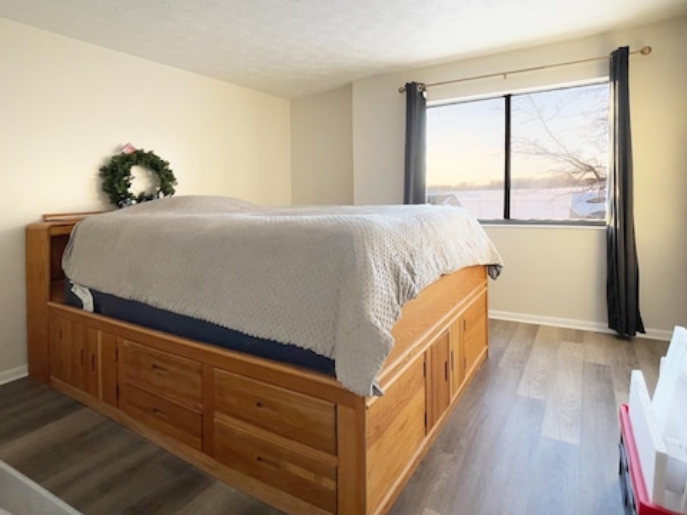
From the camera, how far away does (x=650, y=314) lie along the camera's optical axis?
3.03 m

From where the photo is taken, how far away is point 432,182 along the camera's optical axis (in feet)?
13.0

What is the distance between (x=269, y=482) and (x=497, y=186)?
122 inches

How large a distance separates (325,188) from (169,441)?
10.7 feet

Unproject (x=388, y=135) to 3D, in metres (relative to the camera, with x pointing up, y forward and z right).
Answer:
(1.19, 4.00, 0.44)

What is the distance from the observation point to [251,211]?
273 cm

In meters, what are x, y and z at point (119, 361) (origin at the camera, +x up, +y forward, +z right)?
(-0.49, 1.97, -1.05)

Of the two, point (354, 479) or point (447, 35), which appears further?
point (447, 35)

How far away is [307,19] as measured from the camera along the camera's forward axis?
105 inches

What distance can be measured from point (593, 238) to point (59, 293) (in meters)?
3.73

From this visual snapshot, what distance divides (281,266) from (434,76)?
9.95ft

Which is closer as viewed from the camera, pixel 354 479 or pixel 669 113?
pixel 354 479

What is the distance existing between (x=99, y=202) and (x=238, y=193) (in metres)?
1.35

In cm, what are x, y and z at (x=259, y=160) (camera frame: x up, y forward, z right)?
(102, 441, -89)

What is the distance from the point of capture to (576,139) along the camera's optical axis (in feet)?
10.8

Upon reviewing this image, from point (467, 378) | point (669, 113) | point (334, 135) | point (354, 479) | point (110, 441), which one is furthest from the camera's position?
point (334, 135)

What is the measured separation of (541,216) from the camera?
11.4ft

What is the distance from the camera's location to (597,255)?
320cm

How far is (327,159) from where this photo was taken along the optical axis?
4547mm

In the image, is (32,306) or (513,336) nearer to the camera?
(32,306)

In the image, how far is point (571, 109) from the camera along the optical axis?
3296 mm

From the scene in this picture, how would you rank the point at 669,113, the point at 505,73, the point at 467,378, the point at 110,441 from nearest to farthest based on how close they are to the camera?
the point at 110,441 → the point at 467,378 → the point at 669,113 → the point at 505,73

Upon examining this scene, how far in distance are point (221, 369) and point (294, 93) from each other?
363cm
